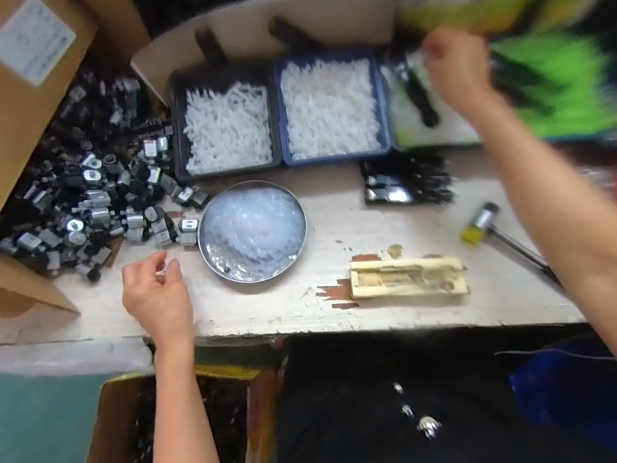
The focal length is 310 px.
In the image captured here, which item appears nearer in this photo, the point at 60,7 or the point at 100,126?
the point at 60,7

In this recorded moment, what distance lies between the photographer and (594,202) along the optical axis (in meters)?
0.269

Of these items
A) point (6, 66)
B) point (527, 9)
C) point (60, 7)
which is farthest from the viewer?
point (527, 9)

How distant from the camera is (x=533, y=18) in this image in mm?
423

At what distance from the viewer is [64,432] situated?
1.104 meters

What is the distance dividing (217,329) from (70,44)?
39.6cm

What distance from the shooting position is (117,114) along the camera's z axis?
473 millimetres

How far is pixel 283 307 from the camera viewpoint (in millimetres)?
407

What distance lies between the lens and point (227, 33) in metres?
0.426

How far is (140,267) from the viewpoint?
360mm

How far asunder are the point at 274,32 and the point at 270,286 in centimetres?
34.6

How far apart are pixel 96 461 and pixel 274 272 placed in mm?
538

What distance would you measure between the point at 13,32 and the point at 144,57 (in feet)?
0.419

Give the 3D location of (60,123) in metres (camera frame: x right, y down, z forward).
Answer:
(-0.347, -0.151, 0.438)

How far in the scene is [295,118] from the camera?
0.443 metres

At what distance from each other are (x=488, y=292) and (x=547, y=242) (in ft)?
0.420

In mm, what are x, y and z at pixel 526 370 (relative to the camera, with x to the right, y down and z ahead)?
(554, 352, 794)

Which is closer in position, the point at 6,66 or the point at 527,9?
the point at 6,66

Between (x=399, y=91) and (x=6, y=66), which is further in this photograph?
(x=399, y=91)

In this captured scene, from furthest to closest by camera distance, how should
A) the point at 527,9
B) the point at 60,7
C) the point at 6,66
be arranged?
the point at 527,9, the point at 60,7, the point at 6,66

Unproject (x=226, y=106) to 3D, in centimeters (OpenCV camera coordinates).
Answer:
(-12.2, -18.7, 46.8)

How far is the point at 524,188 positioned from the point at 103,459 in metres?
0.818

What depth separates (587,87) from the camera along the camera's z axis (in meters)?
0.421
